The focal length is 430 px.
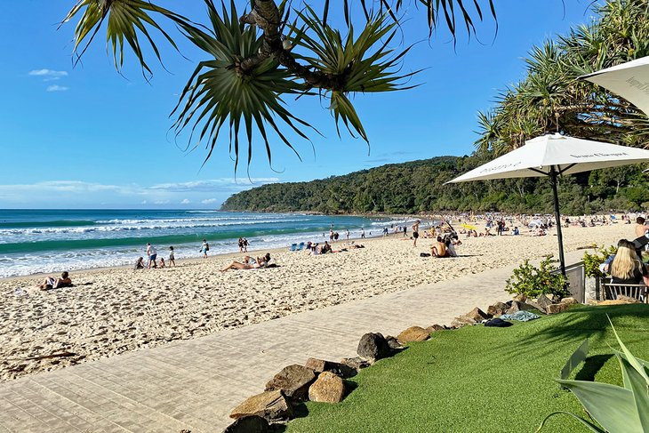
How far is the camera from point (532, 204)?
77.9 meters

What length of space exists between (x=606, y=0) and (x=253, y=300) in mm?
10312

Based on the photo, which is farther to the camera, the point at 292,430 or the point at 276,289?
the point at 276,289

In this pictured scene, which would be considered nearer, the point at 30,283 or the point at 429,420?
the point at 429,420

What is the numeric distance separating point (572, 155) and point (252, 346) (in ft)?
16.2

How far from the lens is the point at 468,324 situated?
5609 millimetres

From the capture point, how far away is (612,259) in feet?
22.1

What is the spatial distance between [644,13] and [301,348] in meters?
8.90

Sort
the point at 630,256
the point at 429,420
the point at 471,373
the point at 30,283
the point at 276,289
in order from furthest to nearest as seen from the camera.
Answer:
1. the point at 30,283
2. the point at 276,289
3. the point at 630,256
4. the point at 471,373
5. the point at 429,420

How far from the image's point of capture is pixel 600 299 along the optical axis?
21.1 feet

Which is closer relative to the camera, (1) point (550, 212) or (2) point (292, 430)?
(2) point (292, 430)

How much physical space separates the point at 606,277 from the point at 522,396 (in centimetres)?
450

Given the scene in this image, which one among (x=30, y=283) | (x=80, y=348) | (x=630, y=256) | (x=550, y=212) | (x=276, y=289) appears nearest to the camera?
(x=630, y=256)

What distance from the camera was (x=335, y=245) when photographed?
3112 centimetres

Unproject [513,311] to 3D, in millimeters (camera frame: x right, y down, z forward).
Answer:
(2516, 1267, 5703)

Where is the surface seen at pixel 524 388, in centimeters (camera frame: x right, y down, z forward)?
(138, 119, 295)

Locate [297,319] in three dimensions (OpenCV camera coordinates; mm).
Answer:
(-491, 1869, 7762)

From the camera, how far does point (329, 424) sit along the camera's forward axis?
3105mm

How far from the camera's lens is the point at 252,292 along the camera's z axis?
1202 centimetres

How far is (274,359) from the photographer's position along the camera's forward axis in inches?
217

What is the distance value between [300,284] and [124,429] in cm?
932

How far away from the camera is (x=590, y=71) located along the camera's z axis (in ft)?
25.9

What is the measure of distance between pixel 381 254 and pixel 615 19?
15.1 m
